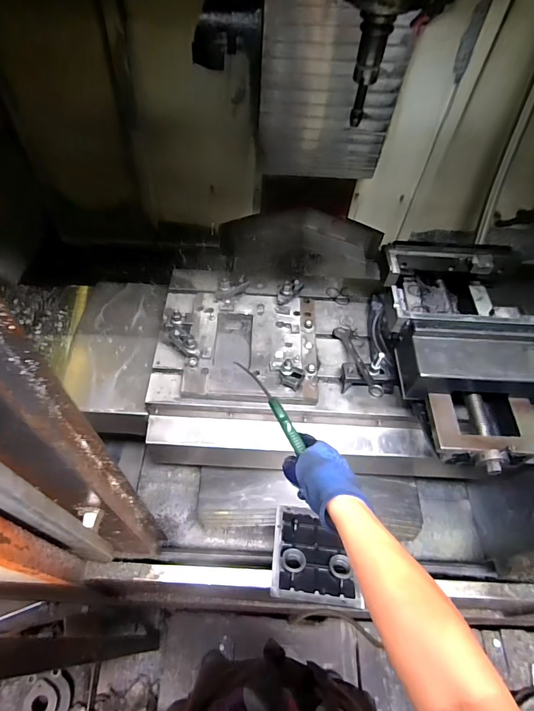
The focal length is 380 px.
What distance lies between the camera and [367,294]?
1161mm

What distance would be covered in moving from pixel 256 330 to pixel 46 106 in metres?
1.060

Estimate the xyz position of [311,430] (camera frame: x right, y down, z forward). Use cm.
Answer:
(11.6, 20.7, 98.6)

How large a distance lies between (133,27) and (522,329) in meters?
1.338

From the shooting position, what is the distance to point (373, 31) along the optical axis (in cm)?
80.4

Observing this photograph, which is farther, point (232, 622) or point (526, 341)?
point (232, 622)

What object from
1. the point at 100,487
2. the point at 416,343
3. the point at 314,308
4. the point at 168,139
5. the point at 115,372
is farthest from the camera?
the point at 168,139

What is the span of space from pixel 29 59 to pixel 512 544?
2016mm

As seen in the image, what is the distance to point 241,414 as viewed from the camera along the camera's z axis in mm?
922

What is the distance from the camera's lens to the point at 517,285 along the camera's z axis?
182.8 cm

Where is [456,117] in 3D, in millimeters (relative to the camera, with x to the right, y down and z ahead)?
(602, -736, 1418)

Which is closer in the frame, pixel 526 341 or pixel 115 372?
pixel 526 341

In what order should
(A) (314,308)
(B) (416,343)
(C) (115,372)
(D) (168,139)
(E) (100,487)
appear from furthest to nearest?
(D) (168,139) > (A) (314,308) > (C) (115,372) > (B) (416,343) > (E) (100,487)

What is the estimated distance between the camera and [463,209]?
1.623 m

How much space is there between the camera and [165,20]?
1233mm

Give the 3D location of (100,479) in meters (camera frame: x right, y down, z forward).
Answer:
(-0.235, 0.178, 0.505)

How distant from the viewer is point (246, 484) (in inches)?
40.97

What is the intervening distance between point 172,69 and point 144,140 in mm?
246

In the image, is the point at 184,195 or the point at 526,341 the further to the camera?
the point at 184,195

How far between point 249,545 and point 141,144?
4.711ft

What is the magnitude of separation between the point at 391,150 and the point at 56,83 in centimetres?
112.6

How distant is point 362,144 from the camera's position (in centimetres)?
142.5

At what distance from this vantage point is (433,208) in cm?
162.7
